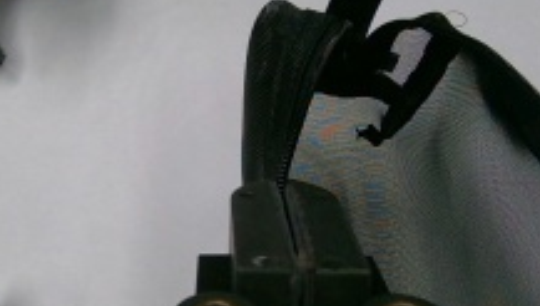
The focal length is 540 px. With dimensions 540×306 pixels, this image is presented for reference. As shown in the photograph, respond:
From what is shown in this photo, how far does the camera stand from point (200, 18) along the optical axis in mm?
321

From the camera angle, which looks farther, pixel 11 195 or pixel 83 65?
pixel 83 65

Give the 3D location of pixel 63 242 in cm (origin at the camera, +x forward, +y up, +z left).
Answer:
(23.2, -4.0, 9.2)

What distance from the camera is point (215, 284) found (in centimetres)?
8.7

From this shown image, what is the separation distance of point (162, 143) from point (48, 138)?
0.060 metres

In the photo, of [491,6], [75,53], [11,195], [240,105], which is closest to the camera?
[11,195]

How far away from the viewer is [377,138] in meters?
0.217

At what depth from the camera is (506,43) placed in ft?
1.010

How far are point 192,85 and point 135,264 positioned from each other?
0.106m

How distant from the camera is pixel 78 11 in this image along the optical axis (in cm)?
32.7

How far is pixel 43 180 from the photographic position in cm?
25.2

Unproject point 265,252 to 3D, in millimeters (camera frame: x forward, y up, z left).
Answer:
(83, -15, 1)

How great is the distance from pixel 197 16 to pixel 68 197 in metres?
0.137

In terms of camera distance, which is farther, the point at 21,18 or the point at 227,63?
the point at 21,18

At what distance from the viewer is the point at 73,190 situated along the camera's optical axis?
24.9cm

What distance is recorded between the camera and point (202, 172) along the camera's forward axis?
0.255 m

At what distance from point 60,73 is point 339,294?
260 mm

